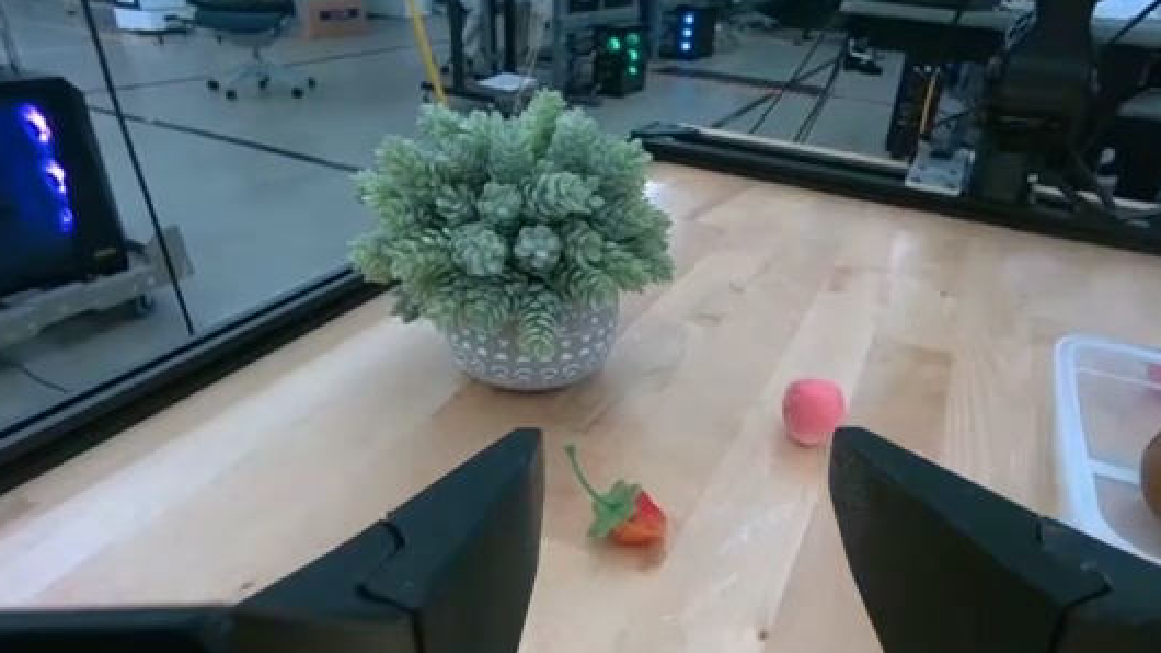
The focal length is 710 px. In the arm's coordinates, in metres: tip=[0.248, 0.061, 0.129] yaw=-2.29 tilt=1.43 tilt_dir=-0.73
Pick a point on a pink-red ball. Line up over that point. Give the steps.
Pink-red ball: pixel (811, 408)
Spot straight below the gripper: below the image
Offset right in the image ~ 0.085 m
Offset up in the image ~ 0.196 m
Image right, in the arm's axes = (cos(yaw), sin(yaw)) = (cos(-2.29), sin(-2.29)) = (-0.659, -0.752)
Image up, in the arm's axes = (-sin(yaw), cos(yaw)) = (0.752, -0.659)
Move = offset right * image right + offset up * image up = 0.085 * (-0.659, -0.752) + 0.196 * (0.752, -0.659) = (0.091, -0.193) m
New position = tip + move = (0.248, 0.061) + (0.091, -0.193) = (0.339, -0.132) m
Distance to move = sqrt(0.091**2 + (-0.193)**2) = 0.213 m
Already lined up (within 0.02 m)? 0.213 >= 0.02, so no
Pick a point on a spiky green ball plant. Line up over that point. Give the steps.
Spiky green ball plant: pixel (520, 233)
Spot straight below the gripper: below the image
Offset right in the image ~ -0.055 m
Offset up in the image ~ 0.207 m
Image right, in the arm's axes = (cos(yaw), sin(yaw)) = (cos(-2.29), sin(-2.29)) = (-0.659, -0.752)
Image up, in the arm's axes = (-sin(yaw), cos(yaw)) = (0.752, -0.659)
Move = offset right * image right + offset up * image up = -0.055 * (-0.659, -0.752) + 0.207 * (0.752, -0.659) = (0.192, -0.095) m
New position = tip + move = (0.248, 0.061) + (0.192, -0.095) = (0.440, -0.034) m
Distance to move = sqrt(0.192**2 + (-0.095)**2) = 0.214 m
Already lined up (within 0.02 m)? 0.214 >= 0.02, so no
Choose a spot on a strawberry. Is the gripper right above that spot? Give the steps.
Strawberry: pixel (631, 522)
Spot straight below the gripper: below the image
Offset right in the image ~ -0.002 m
Offset up in the image ~ 0.123 m
Image right, in the arm's axes = (cos(yaw), sin(yaw)) = (cos(-2.29), sin(-2.29)) = (-0.659, -0.752)
Image up, in the arm's axes = (-sin(yaw), cos(yaw)) = (0.752, -0.659)
Move = offset right * image right + offset up * image up = -0.002 * (-0.659, -0.752) + 0.123 * (0.752, -0.659) = (0.094, -0.080) m
New position = tip + move = (0.248, 0.061) + (0.094, -0.080) = (0.342, -0.019) m
Distance to move = sqrt(0.094**2 + (-0.080)**2) = 0.123 m
Lined up (within 0.02 m)? 0.123 >= 0.02, so no
